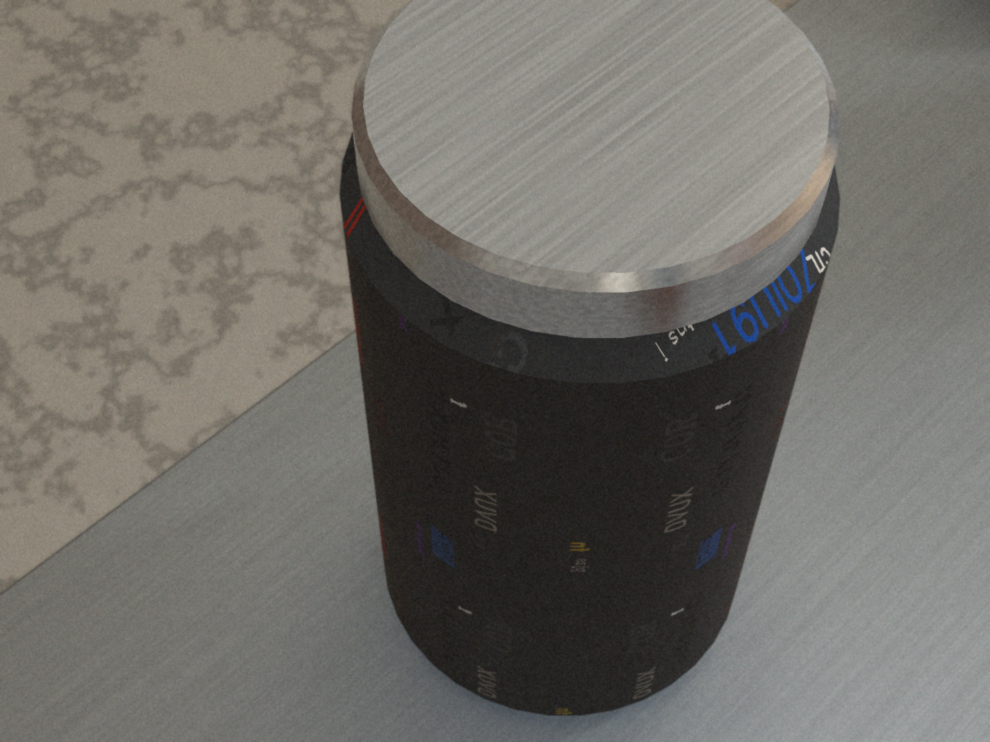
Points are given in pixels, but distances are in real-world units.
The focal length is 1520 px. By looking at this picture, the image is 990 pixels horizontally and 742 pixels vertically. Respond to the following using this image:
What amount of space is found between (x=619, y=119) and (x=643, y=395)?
1.69 inches

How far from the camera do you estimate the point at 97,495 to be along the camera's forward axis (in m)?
1.411

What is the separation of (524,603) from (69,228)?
139.9cm

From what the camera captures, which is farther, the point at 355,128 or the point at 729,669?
the point at 729,669

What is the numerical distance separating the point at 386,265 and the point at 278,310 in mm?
1314

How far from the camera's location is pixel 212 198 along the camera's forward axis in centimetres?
162.7

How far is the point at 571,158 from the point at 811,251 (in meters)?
0.043

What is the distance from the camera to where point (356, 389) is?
393mm

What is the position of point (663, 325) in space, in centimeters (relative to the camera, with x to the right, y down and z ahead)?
(2.5, -0.7, 22.6)

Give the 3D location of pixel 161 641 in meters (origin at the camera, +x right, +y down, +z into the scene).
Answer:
(-0.077, 0.063, 0.352)

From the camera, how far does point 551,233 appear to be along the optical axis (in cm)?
22.2

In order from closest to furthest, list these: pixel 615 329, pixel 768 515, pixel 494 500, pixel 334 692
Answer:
pixel 615 329 → pixel 494 500 → pixel 334 692 → pixel 768 515

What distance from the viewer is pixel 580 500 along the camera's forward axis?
259 mm

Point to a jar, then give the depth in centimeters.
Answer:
(581, 323), 22.4 centimeters

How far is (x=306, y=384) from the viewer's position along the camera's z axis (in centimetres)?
39.4

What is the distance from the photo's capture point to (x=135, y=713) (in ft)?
1.120

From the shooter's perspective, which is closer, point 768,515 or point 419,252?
point 419,252

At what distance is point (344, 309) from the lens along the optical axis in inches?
60.60
